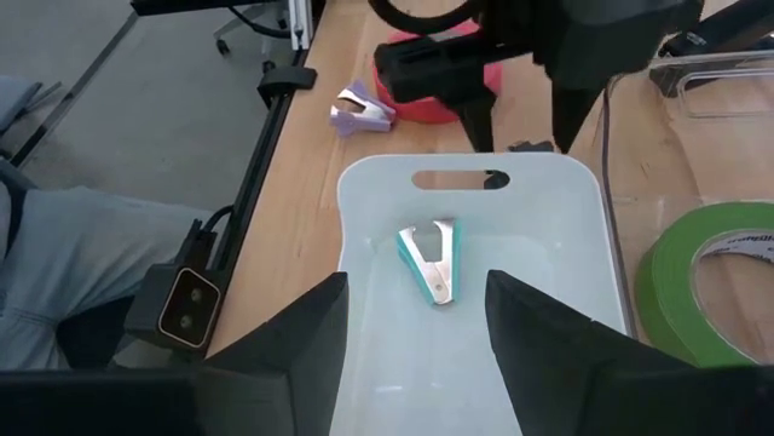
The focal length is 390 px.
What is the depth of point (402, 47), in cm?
22.7
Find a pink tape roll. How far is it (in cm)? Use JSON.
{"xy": [426, 110], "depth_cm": 33.7}
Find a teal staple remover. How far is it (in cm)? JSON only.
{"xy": [437, 274], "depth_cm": 25.3}
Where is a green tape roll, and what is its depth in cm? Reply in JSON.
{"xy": [729, 228], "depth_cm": 22.7}
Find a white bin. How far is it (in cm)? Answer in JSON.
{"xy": [423, 388], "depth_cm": 23.1}
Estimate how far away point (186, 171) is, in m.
1.443
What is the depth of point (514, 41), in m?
0.208
